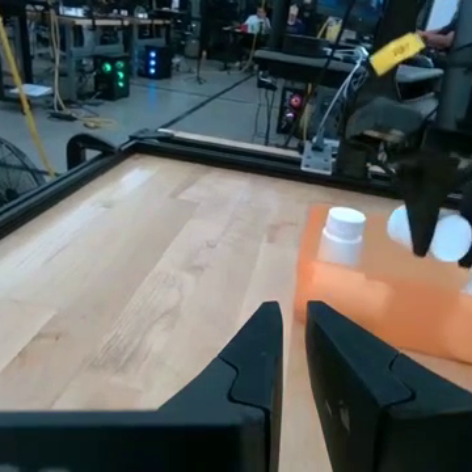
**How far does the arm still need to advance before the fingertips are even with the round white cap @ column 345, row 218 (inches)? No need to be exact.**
10 in

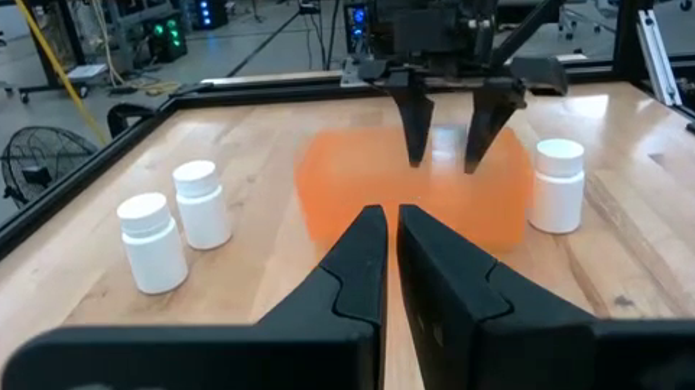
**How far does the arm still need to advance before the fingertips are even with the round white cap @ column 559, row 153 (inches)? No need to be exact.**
10 in

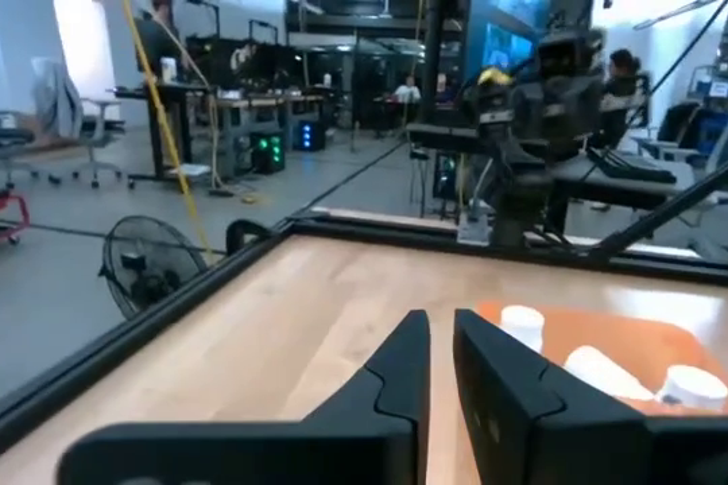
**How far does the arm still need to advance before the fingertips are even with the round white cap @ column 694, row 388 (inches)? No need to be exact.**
6 in

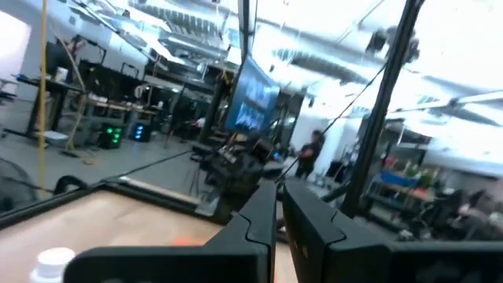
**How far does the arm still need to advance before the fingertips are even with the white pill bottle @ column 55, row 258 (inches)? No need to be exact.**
6 in

